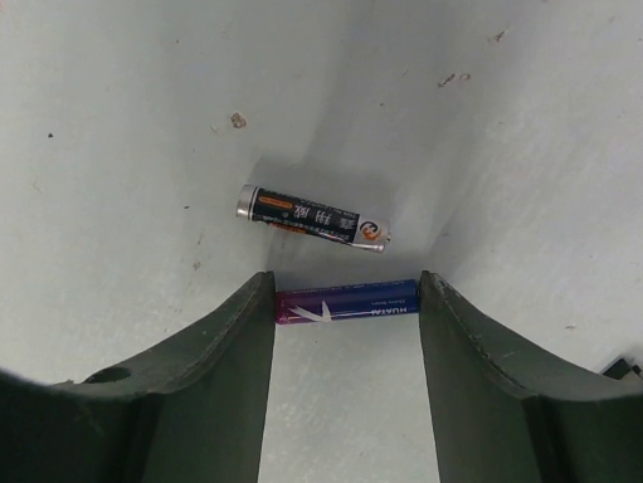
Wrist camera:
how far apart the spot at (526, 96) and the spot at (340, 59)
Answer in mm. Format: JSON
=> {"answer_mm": 50}
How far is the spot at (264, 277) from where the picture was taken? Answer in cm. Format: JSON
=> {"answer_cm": 13.9}
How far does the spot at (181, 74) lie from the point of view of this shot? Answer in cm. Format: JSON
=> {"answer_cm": 13.0}
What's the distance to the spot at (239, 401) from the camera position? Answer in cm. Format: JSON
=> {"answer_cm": 9.9}
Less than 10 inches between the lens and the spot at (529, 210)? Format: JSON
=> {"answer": true}
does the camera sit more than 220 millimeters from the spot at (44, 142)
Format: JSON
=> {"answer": false}
